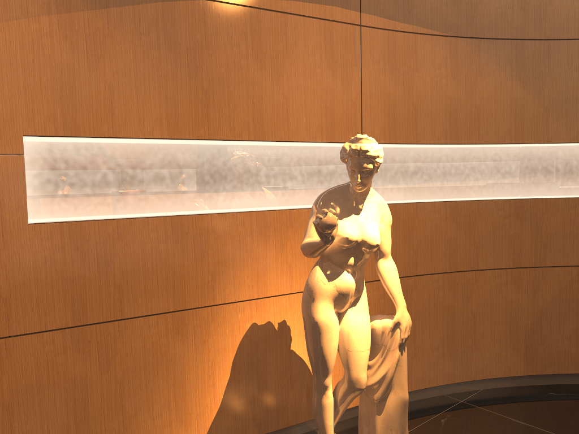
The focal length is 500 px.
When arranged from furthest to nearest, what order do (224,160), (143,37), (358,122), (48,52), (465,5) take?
(465,5), (358,122), (224,160), (143,37), (48,52)

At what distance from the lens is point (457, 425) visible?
10.8ft

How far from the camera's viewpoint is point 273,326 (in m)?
3.00

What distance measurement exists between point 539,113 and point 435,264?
135cm

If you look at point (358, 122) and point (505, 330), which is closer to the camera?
point (358, 122)

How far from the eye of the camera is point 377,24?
3263 millimetres

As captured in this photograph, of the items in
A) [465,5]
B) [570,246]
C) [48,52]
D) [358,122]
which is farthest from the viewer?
[570,246]

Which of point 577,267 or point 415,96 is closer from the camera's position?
point 415,96

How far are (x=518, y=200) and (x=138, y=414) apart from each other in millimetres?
2936

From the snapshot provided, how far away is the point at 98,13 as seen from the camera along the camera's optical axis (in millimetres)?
2417

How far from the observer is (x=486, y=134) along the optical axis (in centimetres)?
362

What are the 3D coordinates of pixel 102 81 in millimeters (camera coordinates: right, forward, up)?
(-910, 2442, 662)

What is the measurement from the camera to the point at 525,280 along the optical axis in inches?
148

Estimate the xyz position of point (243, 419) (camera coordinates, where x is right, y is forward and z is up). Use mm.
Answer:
(-266, 2935, -1183)

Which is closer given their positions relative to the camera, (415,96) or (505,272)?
(415,96)

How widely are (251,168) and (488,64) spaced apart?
6.42 ft

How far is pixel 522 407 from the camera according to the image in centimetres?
351

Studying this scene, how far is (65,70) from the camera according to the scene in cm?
236

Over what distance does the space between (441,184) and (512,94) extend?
85cm

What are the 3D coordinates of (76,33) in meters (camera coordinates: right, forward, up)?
(-1.01, 2.37, 0.87)

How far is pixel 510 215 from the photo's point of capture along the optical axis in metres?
3.70

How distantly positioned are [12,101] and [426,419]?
10.1 feet

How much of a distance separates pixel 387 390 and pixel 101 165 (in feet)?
6.00
